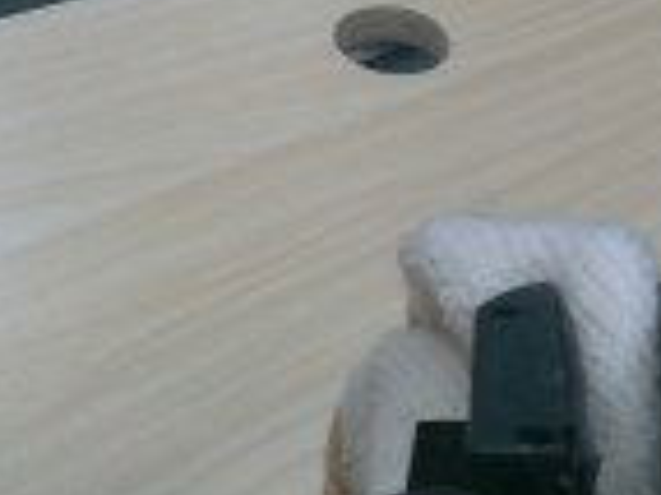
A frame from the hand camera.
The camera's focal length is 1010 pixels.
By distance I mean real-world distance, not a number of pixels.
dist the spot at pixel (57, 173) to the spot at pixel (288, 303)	3.8 in
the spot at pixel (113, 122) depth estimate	15.3 in
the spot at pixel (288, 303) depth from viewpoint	13.1 in
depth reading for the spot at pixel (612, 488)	3.5 in
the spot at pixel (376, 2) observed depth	17.9 in
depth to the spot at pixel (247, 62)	16.5 in
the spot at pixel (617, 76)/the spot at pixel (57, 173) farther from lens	the spot at pixel (617, 76)
